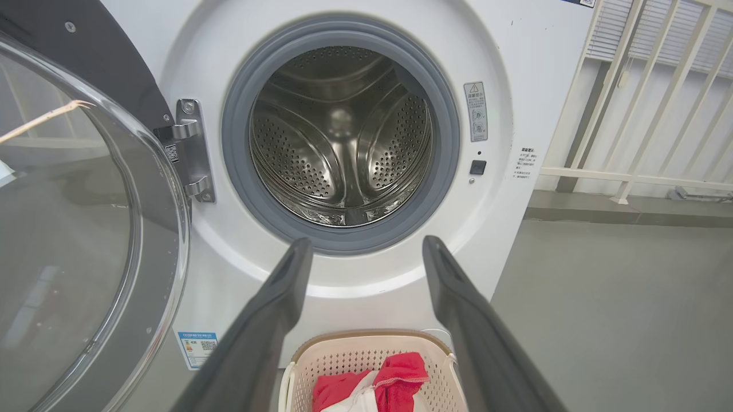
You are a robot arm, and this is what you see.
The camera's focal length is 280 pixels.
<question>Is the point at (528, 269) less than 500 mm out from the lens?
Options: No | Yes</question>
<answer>No</answer>
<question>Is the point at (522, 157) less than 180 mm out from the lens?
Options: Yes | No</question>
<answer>No</answer>
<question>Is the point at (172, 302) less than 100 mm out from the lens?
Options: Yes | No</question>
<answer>No</answer>
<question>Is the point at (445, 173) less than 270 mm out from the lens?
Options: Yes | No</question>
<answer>No</answer>
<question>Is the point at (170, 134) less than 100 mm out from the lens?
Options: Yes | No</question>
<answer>No</answer>
